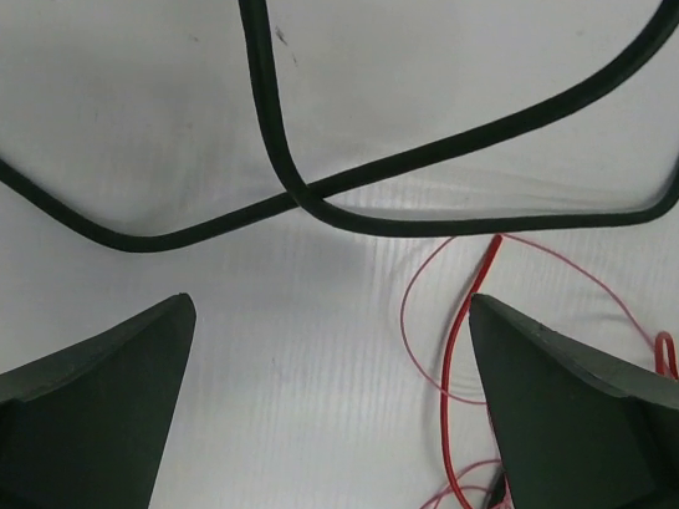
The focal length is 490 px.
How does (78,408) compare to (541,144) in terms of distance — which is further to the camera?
(541,144)

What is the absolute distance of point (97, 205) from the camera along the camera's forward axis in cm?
18.7

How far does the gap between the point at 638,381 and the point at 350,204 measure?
0.140m

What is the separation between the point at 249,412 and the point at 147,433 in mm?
101

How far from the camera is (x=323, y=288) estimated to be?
0.691 ft

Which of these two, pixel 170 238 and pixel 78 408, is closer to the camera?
pixel 78 408

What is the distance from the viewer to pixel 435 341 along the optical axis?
0.225m

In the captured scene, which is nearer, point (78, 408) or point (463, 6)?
point (78, 408)

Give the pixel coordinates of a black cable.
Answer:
[255,82]

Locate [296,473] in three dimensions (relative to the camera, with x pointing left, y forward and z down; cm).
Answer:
(1.9, 22.0, 9.9)

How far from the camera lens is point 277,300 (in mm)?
207

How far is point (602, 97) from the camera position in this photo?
22.6cm

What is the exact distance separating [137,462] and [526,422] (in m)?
0.087

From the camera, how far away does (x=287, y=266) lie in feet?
0.676

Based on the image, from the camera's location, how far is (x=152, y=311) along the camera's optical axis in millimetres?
128

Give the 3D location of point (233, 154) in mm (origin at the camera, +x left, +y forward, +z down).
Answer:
(43, 195, -40)

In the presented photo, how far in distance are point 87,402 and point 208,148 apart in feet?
0.415

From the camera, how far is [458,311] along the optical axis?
22.5cm
